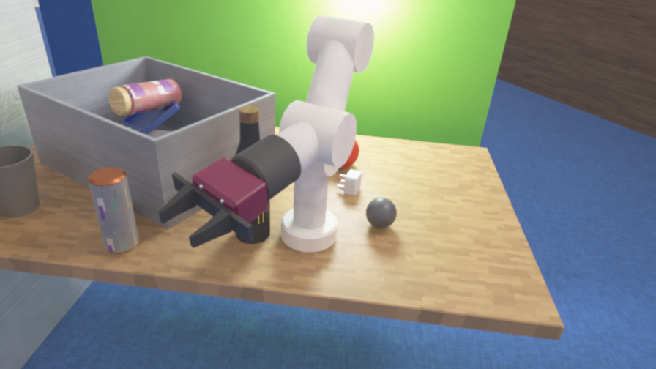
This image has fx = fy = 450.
(1) between the charger near (351, 182) and the can near (113, 209) which is further from camera
Solution: charger
(2) Can you estimate how far the point at (643, 250) is from the point at (224, 312)? I need it in m. No need to be exact. Leave out the unit.
Solution: 1.66
(3) How far is the tray near (150, 118) from me, looking through this camera? I need it in m. No need to be exact. Leave out the unit.
Solution: 1.01
(4) How much further from the camera does the point at (643, 250) appear to be than the point at (336, 318)? I need it in m. No need to be exact. Leave out the unit.
Solution: 0.40
(5) Depth order question: does the point at (261, 12) come after the point at (30, 176) going away from the camera?
Solution: Yes
